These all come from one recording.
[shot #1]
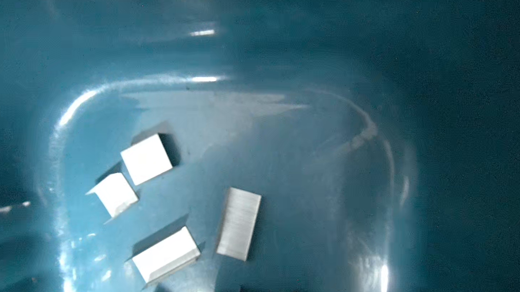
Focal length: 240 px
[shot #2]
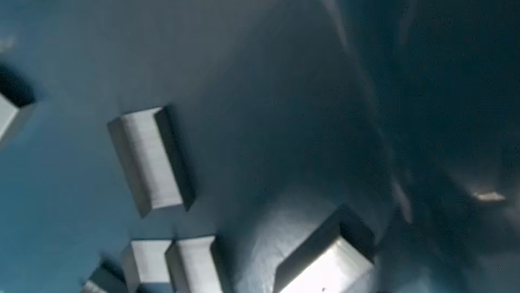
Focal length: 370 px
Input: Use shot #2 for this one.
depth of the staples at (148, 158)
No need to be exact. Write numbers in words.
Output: Ten centimetres.
